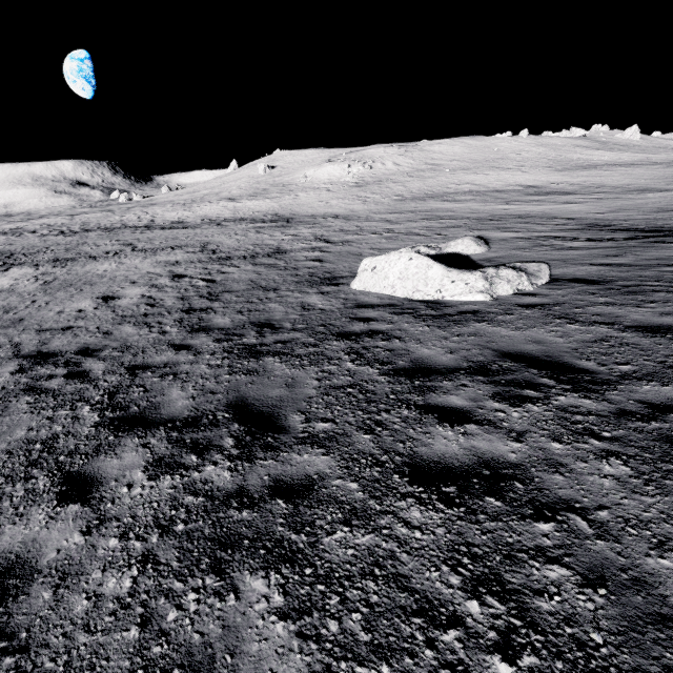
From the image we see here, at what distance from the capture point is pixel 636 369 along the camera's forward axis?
444 centimetres

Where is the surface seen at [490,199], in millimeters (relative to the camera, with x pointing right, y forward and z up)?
(15308, 33438, 13636)

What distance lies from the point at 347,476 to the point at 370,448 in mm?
460

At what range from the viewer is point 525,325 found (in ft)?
20.9

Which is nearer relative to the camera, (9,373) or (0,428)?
(0,428)

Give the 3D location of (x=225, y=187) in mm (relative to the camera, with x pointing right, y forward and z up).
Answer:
(-22790, 69125, 30566)

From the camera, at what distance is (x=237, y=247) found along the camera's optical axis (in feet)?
67.9

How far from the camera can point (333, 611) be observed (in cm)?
213

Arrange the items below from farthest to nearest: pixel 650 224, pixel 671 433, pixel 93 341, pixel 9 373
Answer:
pixel 650 224, pixel 93 341, pixel 9 373, pixel 671 433

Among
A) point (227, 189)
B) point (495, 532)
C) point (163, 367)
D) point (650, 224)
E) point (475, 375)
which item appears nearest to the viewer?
point (495, 532)

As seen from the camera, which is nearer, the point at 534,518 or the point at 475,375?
the point at 534,518

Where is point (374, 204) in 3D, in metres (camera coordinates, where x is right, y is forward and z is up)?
(4.23, 37.12, 14.56)

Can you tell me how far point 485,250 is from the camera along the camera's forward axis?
14453 millimetres

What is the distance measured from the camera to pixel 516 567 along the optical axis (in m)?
2.25

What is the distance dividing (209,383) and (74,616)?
135 inches

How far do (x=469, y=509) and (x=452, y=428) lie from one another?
110cm

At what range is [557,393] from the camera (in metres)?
4.12

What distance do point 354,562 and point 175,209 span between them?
5643cm

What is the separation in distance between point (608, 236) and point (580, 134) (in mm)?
80071

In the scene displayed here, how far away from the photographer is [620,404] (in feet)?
12.4

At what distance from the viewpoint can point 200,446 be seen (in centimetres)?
394

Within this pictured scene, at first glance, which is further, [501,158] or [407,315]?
[501,158]

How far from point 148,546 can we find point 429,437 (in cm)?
276
